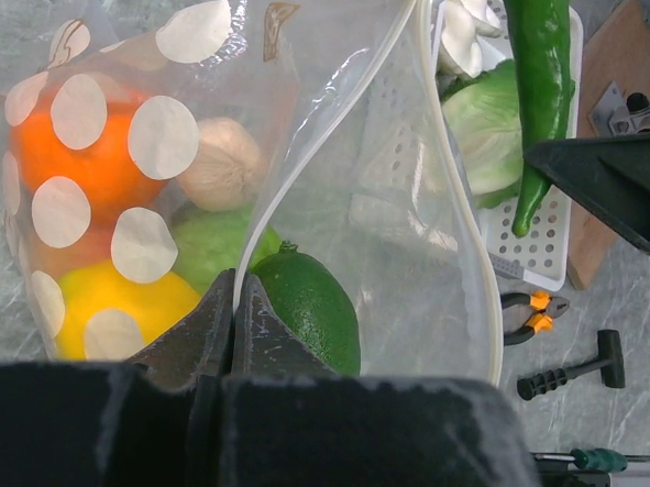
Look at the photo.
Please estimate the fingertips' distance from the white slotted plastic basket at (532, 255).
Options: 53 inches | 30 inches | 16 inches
16 inches
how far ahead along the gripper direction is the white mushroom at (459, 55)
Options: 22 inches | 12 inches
12 inches
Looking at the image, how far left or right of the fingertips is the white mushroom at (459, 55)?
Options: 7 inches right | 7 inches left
7 inches right
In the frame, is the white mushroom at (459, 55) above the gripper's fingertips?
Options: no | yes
yes
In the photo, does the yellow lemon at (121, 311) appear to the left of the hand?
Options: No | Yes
Yes
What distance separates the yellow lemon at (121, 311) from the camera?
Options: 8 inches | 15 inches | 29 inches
8 inches
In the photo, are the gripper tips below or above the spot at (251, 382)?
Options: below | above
above
